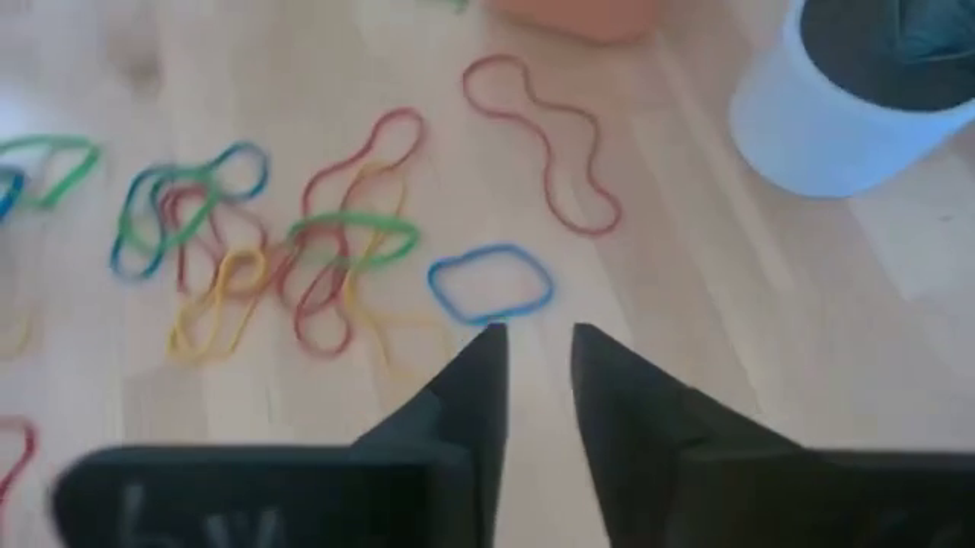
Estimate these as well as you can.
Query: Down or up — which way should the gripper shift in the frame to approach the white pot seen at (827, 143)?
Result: Up.
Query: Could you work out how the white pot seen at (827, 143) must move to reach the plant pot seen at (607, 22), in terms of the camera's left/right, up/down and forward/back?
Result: Left: 94 mm, then up: 88 mm, then forward: 57 mm.
